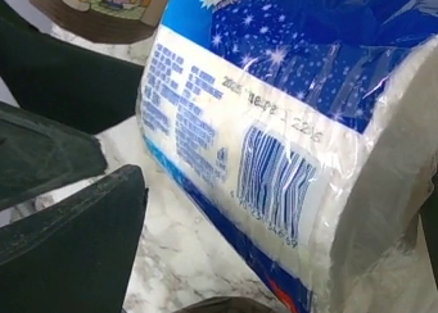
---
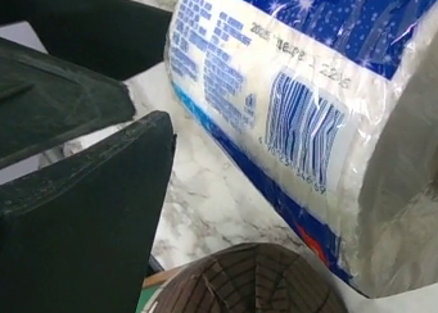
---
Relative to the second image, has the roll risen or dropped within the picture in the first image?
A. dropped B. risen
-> A.
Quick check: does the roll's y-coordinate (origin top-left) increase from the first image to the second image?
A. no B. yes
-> A.
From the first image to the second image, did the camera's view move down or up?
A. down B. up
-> A.
